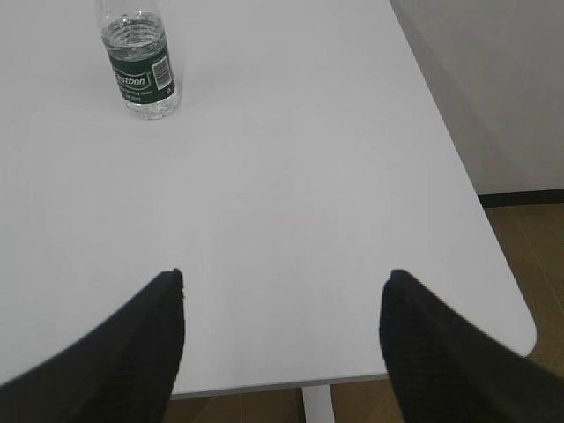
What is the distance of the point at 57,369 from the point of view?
73mm

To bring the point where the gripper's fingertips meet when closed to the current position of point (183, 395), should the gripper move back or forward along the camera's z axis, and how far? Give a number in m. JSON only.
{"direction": "forward", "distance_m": 0.196}

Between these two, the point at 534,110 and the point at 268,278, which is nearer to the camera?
the point at 268,278

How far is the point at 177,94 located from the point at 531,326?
1.342 feet

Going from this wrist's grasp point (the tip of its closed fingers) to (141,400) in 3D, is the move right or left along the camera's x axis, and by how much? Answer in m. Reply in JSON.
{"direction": "left", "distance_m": 0.028}

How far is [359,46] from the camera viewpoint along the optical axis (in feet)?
1.861

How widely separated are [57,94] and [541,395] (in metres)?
0.545

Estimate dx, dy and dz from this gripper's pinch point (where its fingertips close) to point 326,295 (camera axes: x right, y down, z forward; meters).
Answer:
(0.036, 0.057, 0.237)

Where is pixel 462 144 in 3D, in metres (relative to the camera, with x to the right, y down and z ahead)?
(0.434, -0.123, 1.059)

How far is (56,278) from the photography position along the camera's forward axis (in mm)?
362

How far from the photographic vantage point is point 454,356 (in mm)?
76

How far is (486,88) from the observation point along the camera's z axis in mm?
914

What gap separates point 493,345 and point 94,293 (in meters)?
0.339

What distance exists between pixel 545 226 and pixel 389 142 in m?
1.068

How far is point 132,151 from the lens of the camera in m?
0.449

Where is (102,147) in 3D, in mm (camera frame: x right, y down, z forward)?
(-188, -50, 451)

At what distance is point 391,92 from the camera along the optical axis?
513 millimetres

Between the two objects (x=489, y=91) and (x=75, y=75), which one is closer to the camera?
(x=75, y=75)

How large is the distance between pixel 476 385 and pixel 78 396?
6.0 cm

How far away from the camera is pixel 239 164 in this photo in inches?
17.39

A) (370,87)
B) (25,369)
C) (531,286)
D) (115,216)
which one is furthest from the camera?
(531,286)

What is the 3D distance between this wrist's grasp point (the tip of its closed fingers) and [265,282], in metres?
0.248

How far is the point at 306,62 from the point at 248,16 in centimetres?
12.5

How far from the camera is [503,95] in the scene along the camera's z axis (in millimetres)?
934

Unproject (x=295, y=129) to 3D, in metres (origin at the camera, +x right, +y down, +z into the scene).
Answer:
(0.013, -0.072, 0.473)

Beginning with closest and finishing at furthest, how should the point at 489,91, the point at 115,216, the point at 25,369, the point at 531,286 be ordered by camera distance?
the point at 25,369 < the point at 115,216 < the point at 489,91 < the point at 531,286

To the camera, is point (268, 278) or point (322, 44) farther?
point (322, 44)
